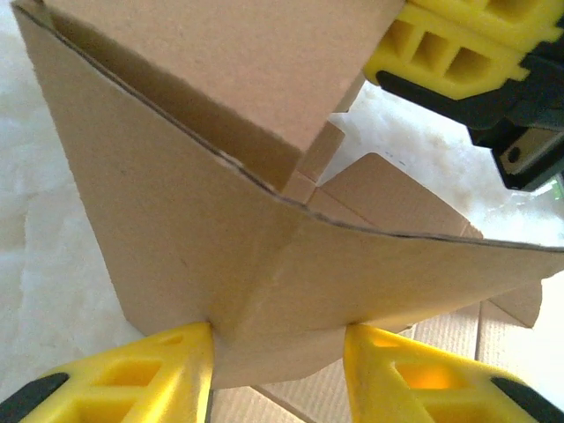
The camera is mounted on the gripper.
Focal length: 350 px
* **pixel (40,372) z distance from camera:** 14.9 cm
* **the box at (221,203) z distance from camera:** 5.5 cm
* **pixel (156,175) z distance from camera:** 6.1 cm
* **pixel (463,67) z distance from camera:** 10.0 cm
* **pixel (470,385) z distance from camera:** 6.2 cm
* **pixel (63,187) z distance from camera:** 19.1 cm
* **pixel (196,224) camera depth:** 6.3 cm
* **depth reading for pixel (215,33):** 5.9 cm
